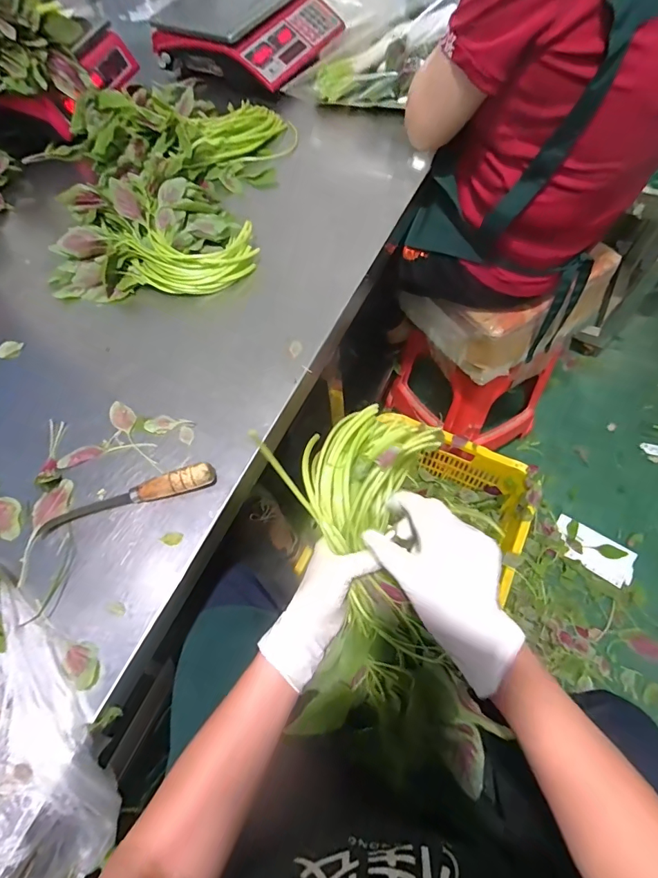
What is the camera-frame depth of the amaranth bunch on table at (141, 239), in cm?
65.9
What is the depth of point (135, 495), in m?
0.487
